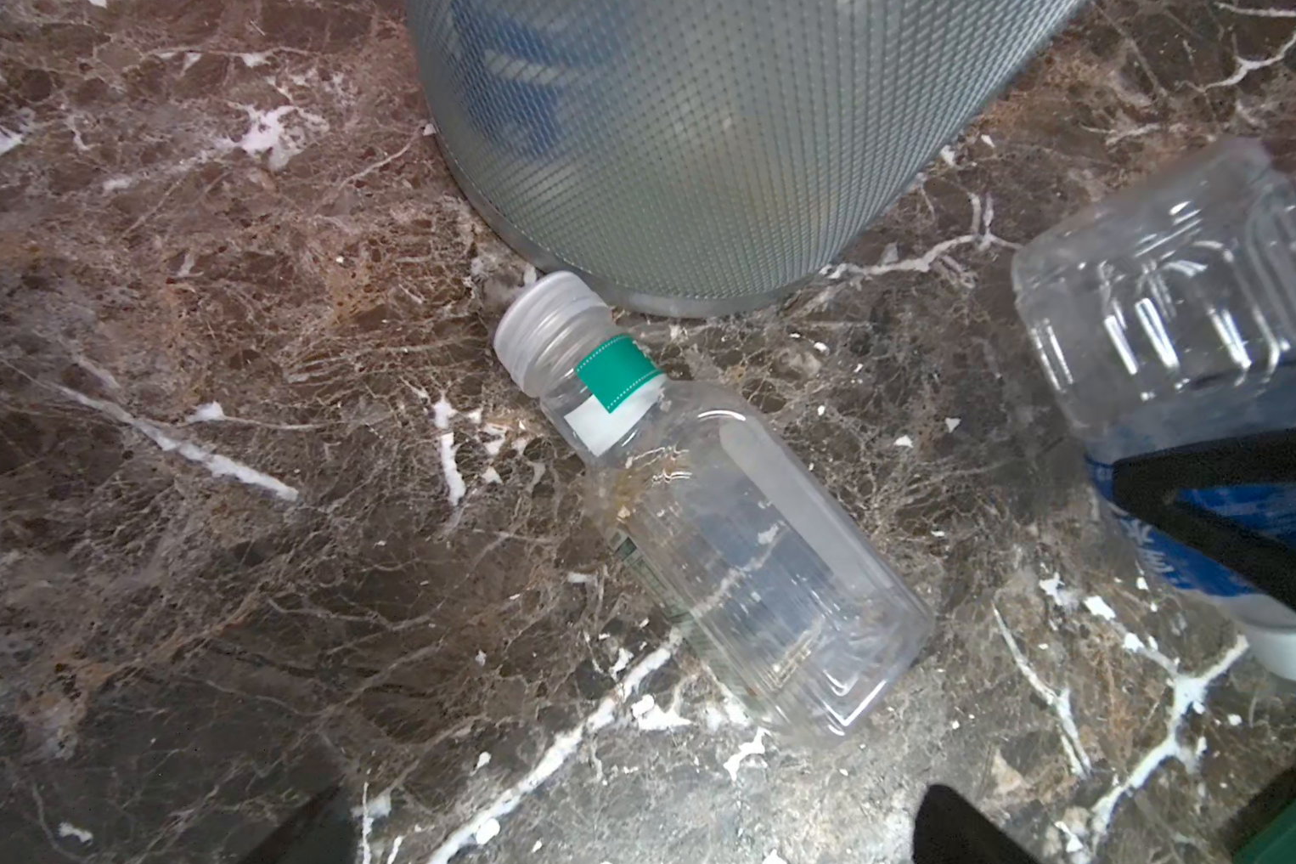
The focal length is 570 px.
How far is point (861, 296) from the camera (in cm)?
27.2
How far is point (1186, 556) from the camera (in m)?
0.181
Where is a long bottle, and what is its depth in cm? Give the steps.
Position in the image: (801, 616)
Edge pixels: (520, 295), (874, 702)
Span in pixels = sqrt((874 - 520)^2 + (702 - 295)^2) = 539 px
Actual span: about 15.9 cm
Distance from the camera = focal length * actual span / span in pixels = 570 * 15.9 / 539 = 16.8 cm
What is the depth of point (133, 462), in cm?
19.5
